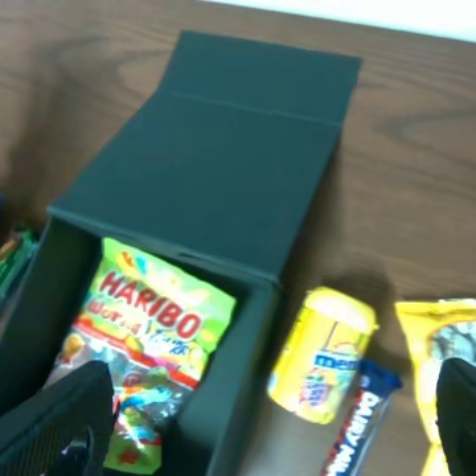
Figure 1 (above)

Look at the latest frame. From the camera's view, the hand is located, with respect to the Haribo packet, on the right.
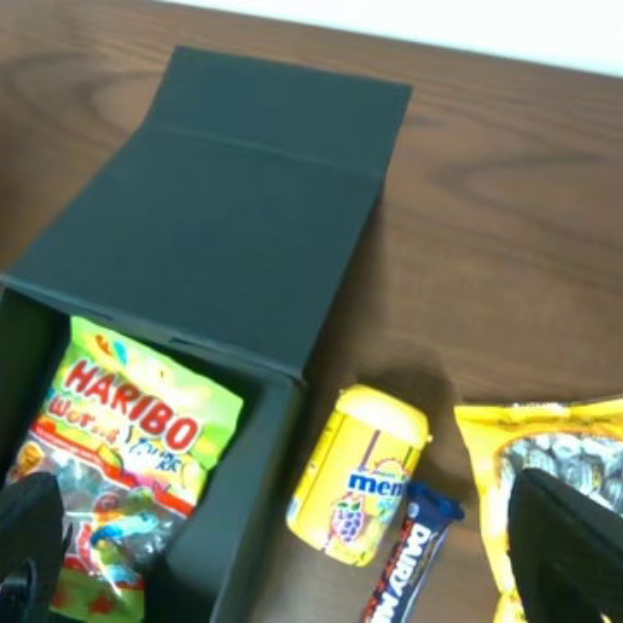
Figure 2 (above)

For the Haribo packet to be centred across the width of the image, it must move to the right.
